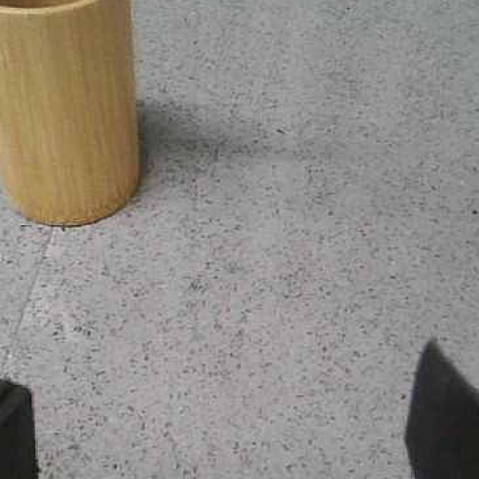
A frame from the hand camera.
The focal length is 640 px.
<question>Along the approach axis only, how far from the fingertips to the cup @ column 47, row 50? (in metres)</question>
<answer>Roughly 0.188 metres.</answer>
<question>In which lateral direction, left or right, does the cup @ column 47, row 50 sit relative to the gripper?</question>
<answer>Left.</answer>
